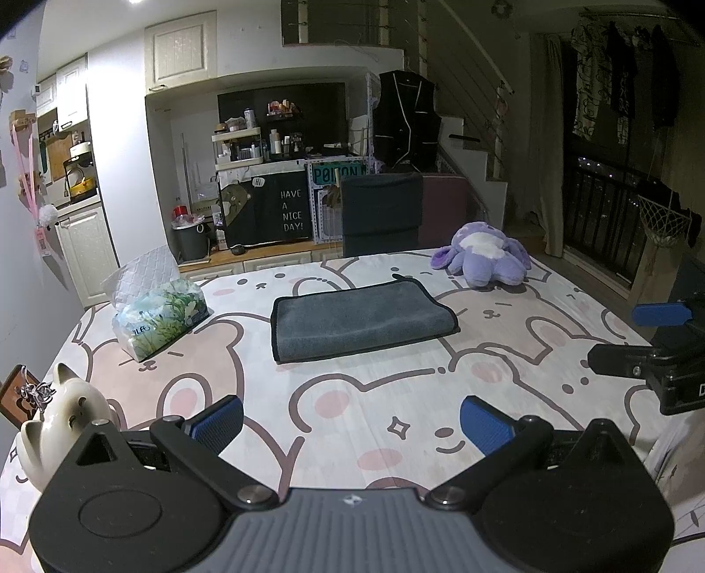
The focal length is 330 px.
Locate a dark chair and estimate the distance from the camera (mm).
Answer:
(381, 211), 1379 mm

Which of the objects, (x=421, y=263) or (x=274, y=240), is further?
(x=274, y=240)

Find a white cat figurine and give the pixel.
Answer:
(66, 418)

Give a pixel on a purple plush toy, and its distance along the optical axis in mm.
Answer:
(482, 260), 647 mm

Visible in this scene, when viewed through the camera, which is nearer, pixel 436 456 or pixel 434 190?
pixel 436 456

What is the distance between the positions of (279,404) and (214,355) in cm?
16.3

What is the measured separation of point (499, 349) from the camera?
0.499 meters

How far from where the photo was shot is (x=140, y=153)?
1586mm

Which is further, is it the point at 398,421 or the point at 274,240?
the point at 274,240

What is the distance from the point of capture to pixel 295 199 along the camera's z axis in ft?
7.008

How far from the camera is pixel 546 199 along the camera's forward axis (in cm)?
259.2

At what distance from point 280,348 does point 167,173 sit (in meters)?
2.174

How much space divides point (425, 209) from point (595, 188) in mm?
1788

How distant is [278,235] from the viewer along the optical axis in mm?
2252

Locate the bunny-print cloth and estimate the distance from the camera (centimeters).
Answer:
(396, 396), 42.7 centimeters

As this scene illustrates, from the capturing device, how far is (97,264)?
6.214ft

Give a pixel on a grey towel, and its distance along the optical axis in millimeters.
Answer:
(359, 319), 560 millimeters

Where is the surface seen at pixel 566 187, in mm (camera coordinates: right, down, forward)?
(2082, -1310, 2492)

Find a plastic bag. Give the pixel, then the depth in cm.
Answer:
[158, 317], 49.5 cm

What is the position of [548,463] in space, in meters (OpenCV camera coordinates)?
(0.064, 0.045, 0.085)

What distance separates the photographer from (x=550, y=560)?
35mm

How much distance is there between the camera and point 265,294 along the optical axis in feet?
2.196

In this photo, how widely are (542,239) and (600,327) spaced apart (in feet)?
8.732
